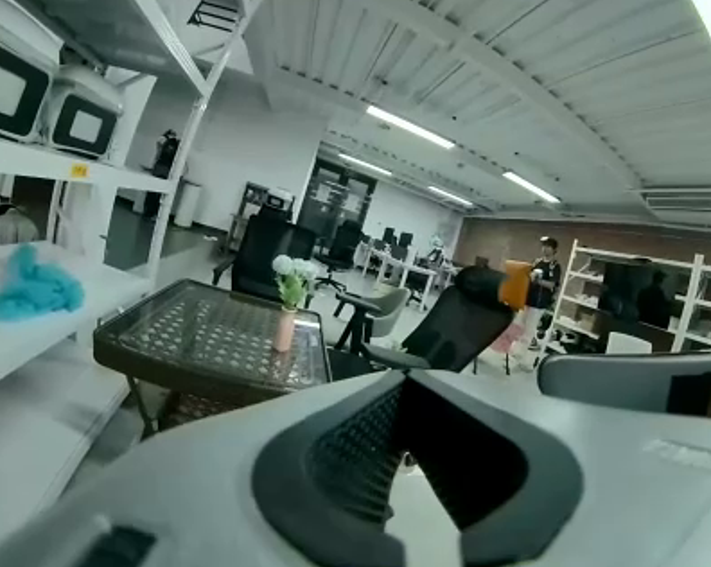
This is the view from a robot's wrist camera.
Let me know whether pixel <263, 322> is farther from the camera than 2 ft. (yes/no) Yes.
Measured from the camera, is pixel <374, 90> farther than pixel <390, 307>? (yes/no) Yes.
Can you estimate how far pixel <645, 230> is from pixel <374, 90> in feet? Digits only. 15.6
Okay, pixel <634, 189> versus pixel <645, 230>: which one's closer to the camera? pixel <634, 189>
